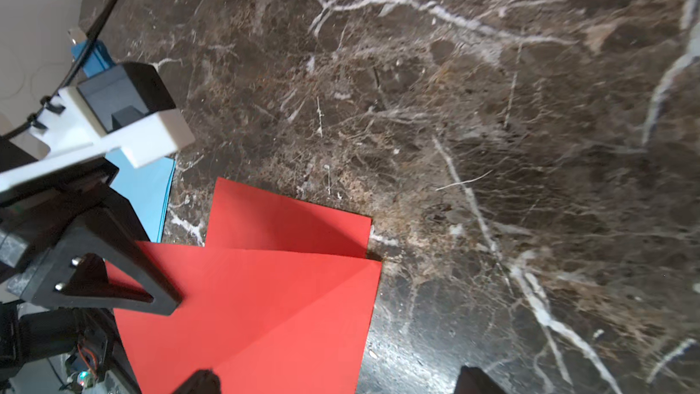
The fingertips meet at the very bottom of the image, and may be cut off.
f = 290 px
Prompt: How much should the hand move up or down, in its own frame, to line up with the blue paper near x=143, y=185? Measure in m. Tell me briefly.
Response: You'd move 0.048 metres down.

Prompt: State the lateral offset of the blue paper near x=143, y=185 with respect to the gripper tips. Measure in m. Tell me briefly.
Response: 0.264 metres left, approximately.

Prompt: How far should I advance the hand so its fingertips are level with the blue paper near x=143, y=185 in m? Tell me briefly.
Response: About 0.302 metres.

